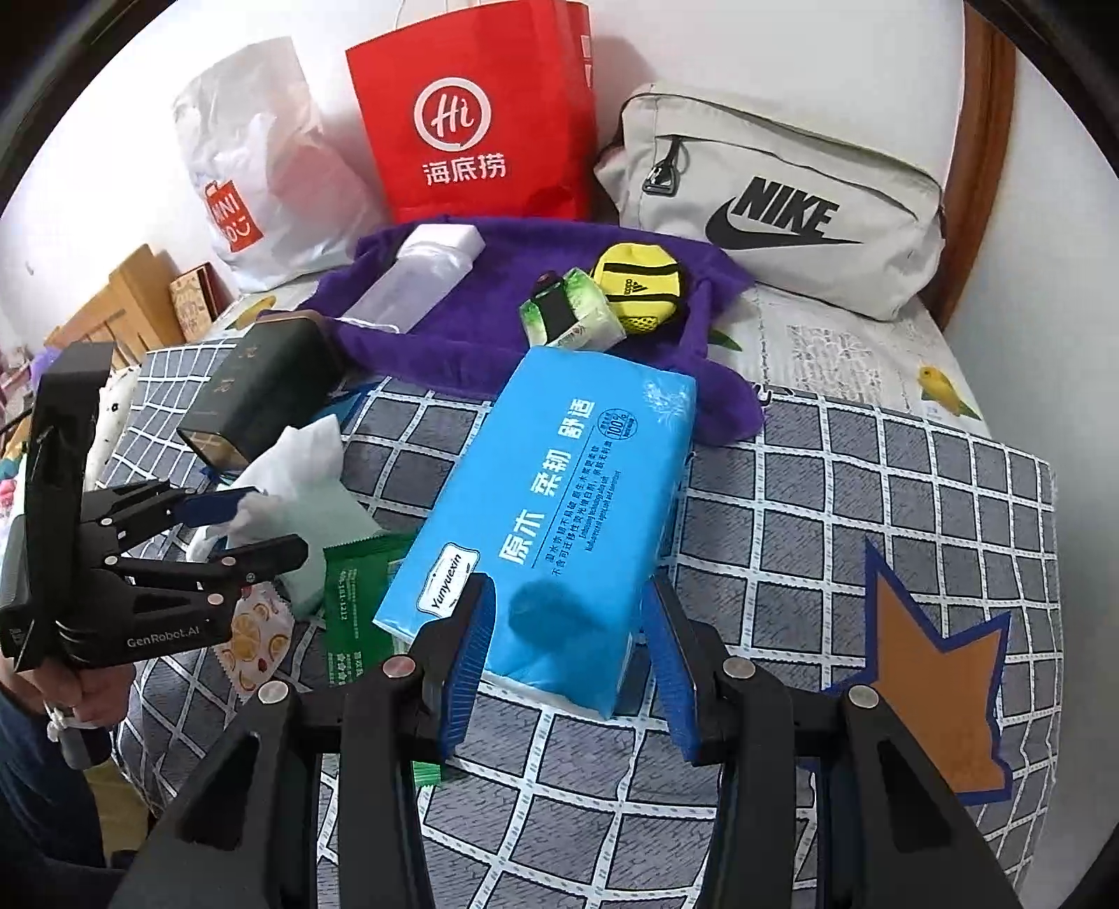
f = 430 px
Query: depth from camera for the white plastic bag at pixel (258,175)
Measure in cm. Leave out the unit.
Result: 28
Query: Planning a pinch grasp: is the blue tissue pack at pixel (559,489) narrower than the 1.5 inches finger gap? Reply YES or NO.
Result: NO.
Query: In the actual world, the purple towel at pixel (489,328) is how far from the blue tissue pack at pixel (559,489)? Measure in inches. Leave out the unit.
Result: 8
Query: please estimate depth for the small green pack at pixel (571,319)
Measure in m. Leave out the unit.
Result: 0.26
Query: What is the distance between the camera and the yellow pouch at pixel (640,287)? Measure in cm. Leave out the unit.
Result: 30
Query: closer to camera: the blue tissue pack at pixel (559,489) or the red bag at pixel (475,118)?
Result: blue tissue pack
